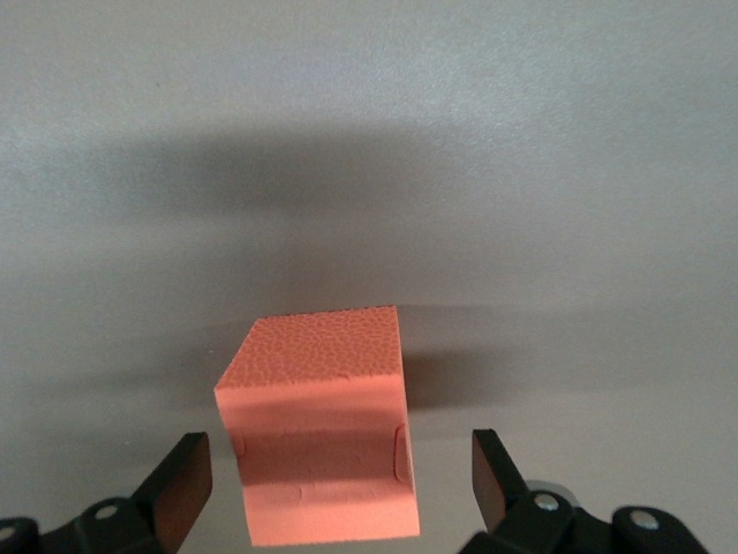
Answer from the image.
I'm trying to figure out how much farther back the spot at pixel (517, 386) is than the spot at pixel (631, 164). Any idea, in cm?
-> 2.6 centimetres
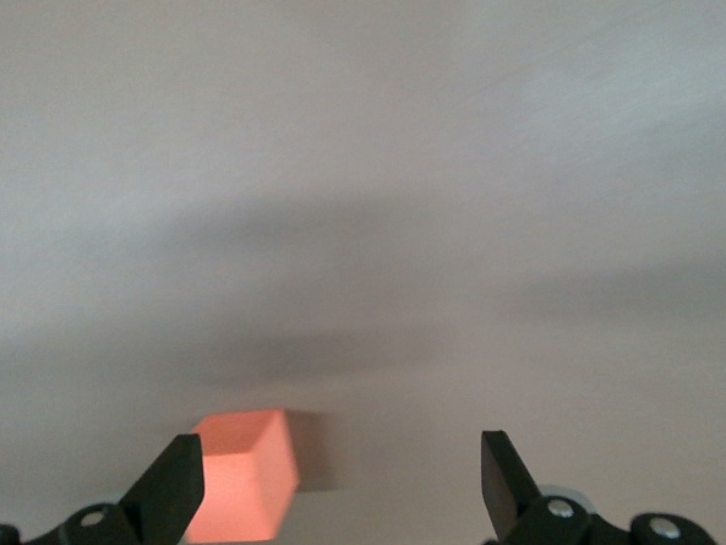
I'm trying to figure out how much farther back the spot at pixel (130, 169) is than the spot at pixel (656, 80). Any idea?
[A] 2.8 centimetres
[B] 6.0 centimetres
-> [B] 6.0 centimetres
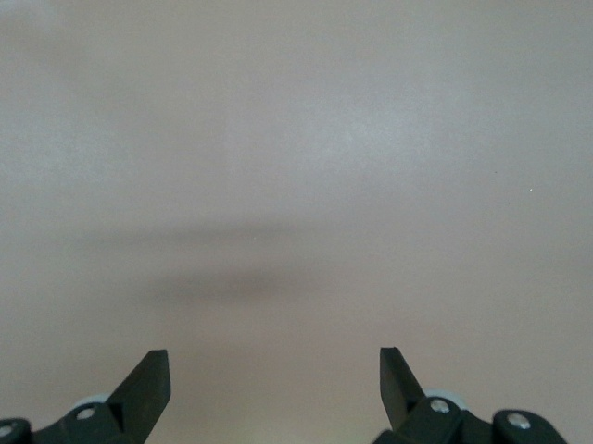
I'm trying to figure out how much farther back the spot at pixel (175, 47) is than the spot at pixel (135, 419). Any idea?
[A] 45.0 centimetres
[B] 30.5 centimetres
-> [A] 45.0 centimetres
